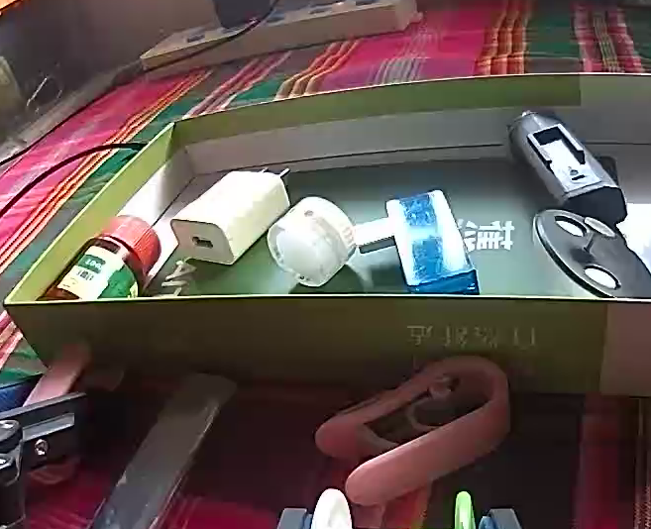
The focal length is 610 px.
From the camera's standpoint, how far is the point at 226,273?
24.1cm

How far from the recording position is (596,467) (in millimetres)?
134

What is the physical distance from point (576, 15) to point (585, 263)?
361 millimetres

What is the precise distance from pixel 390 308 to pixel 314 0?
45.0 cm

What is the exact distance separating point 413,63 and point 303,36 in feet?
0.508

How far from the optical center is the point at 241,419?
0.587 ft

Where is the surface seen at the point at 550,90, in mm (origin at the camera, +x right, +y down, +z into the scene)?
(94, -78, 244)

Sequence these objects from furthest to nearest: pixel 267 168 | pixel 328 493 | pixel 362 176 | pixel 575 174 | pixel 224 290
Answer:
pixel 267 168, pixel 362 176, pixel 224 290, pixel 575 174, pixel 328 493

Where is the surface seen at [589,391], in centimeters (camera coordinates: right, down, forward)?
(7.0, 3.2, 14.9)

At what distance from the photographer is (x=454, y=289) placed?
0.180 metres

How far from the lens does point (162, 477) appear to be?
0.160 metres

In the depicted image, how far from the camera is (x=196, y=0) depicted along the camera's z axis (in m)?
0.625

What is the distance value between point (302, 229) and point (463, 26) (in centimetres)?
32.3

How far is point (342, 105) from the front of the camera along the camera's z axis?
0.919 ft

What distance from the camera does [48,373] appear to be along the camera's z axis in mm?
191

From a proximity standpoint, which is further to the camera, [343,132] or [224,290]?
[343,132]

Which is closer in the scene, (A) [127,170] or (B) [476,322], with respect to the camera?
(B) [476,322]

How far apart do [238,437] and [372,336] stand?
0.170 feet

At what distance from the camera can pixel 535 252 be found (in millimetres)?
202

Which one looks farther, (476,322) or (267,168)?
(267,168)

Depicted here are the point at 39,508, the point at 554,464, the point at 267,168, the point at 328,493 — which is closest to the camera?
the point at 328,493

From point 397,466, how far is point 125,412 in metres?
0.104

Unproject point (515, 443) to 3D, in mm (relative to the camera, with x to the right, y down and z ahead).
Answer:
(49, 45, 147)
